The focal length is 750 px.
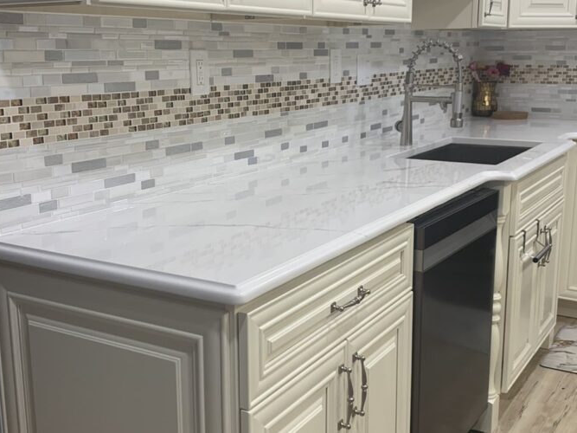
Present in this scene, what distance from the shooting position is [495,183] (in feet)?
7.46

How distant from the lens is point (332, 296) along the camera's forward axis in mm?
1464

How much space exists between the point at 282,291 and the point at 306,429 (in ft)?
1.02

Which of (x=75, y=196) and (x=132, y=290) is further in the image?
(x=75, y=196)

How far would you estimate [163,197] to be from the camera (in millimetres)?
1868

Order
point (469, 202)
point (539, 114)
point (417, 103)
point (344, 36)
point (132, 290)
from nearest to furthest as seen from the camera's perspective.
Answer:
point (132, 290)
point (469, 202)
point (344, 36)
point (417, 103)
point (539, 114)

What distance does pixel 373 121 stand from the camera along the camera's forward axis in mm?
2926

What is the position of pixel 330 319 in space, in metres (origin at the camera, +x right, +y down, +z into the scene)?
(0.08, 0.20, 1.47)

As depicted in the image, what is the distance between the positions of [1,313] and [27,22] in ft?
1.91

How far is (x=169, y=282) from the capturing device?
1.21m

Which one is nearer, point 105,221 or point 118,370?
point 118,370

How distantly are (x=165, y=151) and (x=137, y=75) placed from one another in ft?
0.68

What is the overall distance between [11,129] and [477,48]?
2.98 metres

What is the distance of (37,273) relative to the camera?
4.60 feet

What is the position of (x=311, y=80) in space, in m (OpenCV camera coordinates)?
(0.08, -0.45, 2.50)

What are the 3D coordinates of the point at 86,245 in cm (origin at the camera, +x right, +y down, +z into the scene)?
(-38, 5, 142)

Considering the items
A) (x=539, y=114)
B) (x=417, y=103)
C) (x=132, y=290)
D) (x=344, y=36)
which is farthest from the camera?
(x=539, y=114)

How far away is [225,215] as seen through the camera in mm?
1676

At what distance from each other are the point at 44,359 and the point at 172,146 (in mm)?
679

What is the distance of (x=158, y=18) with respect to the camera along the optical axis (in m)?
1.82

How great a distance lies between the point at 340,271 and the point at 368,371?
287 millimetres

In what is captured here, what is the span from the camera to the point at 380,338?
1670 millimetres

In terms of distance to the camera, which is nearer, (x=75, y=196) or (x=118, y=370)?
(x=118, y=370)
